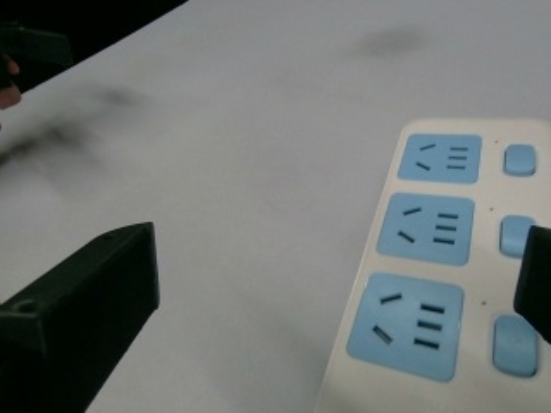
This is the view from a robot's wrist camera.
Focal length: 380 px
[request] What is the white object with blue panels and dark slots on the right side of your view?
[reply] It is a power strip.
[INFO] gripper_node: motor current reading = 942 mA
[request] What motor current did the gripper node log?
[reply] The gripper node logged a motor current of 942 mA.
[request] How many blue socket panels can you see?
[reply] I can see three blue socket panels.
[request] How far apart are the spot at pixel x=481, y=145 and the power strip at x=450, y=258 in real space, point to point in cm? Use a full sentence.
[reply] The Euclidean distance from the spot at pixel x=481, y=145 to the power strip at x=450, y=258 measures 6.6 cm.
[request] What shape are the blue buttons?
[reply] The blue buttons are rectangular with rounded corners.
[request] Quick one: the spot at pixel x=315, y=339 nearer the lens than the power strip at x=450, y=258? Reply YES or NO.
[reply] NO
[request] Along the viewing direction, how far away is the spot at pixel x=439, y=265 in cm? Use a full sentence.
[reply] The distance between the lens and the spot at pixel x=439, y=265 is 13.4 cm.
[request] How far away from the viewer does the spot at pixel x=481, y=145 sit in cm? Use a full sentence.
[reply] The distance between the camera and the spot at pixel x=481, y=145 comes out to 16.7 cm.
